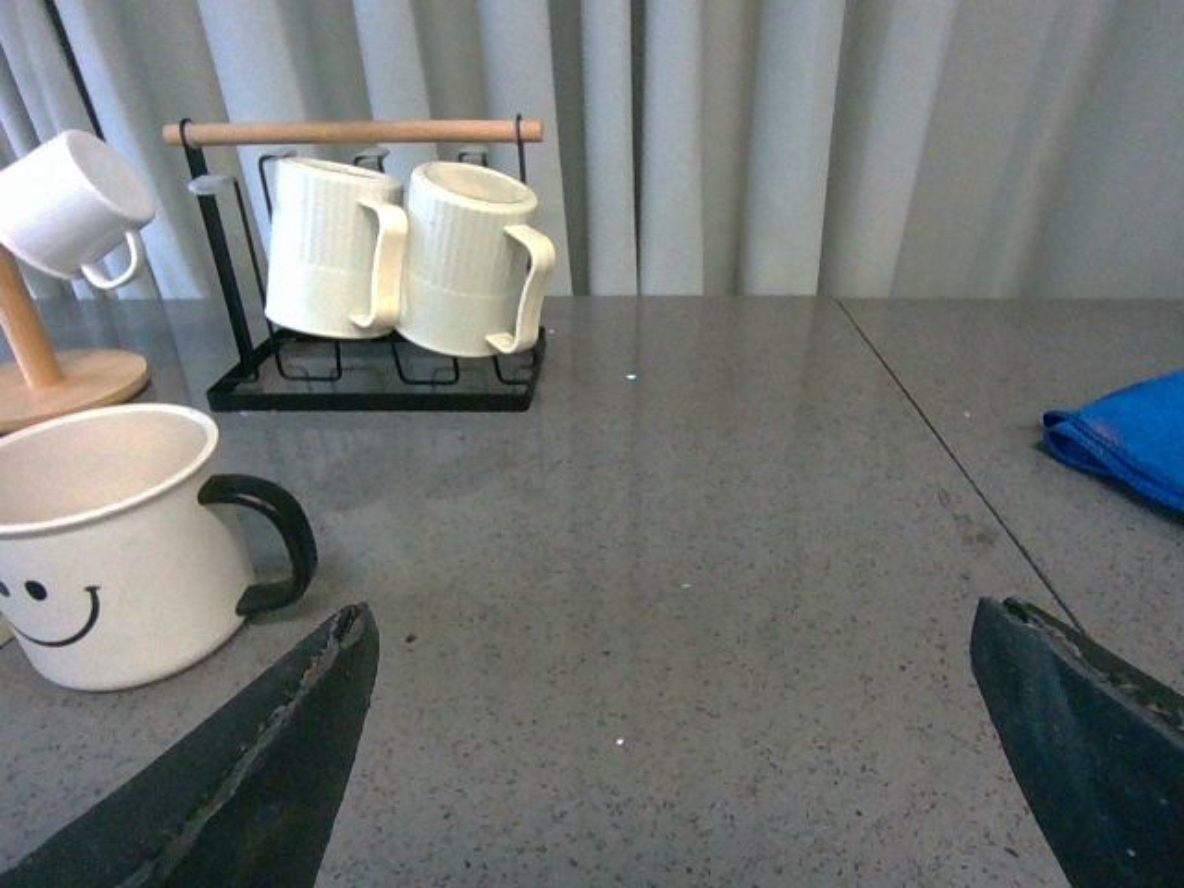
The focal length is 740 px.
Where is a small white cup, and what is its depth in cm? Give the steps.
Position in the image: (76, 198)
Edge pixels: (56, 277), (93, 135)
Span in the image = sqrt((93 - 56)^2 + (277 - 135)^2) = 147 px
Physical span ≈ 9.5 cm
Distance from the camera = focal length * physical span / span in the image = 740 * 9.5 / 147 = 47.8 cm
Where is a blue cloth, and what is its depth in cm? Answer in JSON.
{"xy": [1123, 435], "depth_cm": 41.4}
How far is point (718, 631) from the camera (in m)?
0.323
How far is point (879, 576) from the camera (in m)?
0.354
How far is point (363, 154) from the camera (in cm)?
49.5
